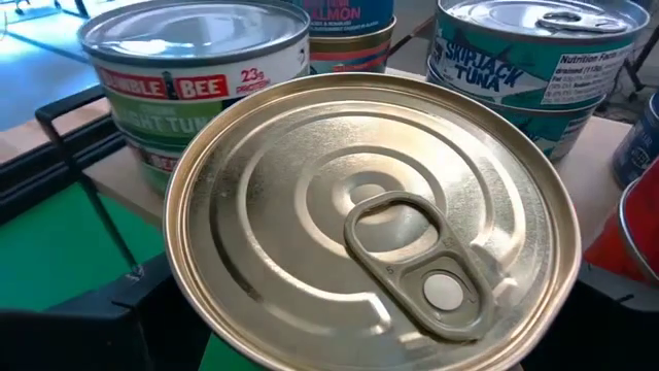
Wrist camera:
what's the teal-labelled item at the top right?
It's a can of skipjack tuna.
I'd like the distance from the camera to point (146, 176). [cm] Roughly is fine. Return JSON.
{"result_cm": 15}
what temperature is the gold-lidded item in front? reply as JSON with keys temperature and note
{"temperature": null, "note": "can't tell from a photo"}
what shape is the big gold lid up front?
The gold lid is round.
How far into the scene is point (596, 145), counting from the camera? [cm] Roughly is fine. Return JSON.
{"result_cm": 18}
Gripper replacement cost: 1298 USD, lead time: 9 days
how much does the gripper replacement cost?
The gripper replacement costs 1298 USD.
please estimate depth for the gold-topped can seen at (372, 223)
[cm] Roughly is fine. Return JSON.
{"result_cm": 8}
